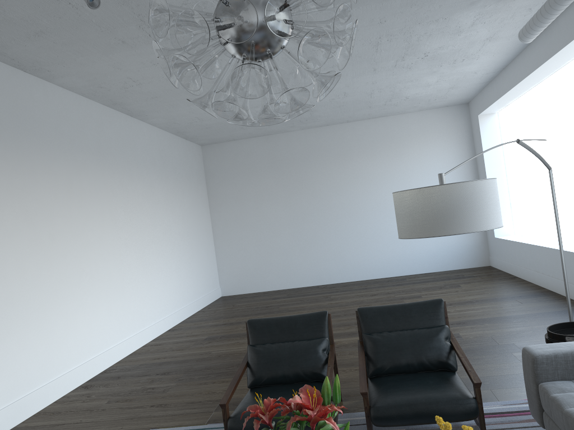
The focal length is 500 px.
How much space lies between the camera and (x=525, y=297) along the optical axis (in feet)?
21.3

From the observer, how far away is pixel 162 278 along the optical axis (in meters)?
7.61

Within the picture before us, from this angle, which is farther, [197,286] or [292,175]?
[292,175]

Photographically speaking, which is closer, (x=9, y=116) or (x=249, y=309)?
(x=9, y=116)

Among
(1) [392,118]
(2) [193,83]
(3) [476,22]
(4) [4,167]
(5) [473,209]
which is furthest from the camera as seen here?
(1) [392,118]

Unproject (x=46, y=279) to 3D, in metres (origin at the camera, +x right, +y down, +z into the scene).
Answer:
(-2.35, 0.63, 4.85)

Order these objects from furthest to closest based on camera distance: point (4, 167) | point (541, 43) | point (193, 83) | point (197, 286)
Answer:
1. point (197, 286)
2. point (541, 43)
3. point (4, 167)
4. point (193, 83)

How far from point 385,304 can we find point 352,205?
10.6 ft

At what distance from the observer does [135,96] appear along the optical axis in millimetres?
6304

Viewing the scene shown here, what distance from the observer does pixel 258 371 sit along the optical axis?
3.48 metres

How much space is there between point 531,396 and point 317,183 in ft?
25.3

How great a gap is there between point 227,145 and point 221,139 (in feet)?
1.33

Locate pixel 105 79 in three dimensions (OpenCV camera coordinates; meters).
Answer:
(-2.00, -1.50, 5.49)

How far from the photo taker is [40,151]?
198 inches

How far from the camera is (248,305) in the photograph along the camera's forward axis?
8.80 m

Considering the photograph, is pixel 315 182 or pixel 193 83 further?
pixel 315 182

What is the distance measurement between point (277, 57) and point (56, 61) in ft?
7.41

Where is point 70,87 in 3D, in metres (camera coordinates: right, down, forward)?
(-2.44, -1.44, 5.60)

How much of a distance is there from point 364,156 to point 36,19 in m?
7.14

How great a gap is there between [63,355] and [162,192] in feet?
11.8

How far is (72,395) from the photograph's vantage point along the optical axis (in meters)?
4.82

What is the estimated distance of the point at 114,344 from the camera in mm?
5957

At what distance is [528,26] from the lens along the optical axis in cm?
455
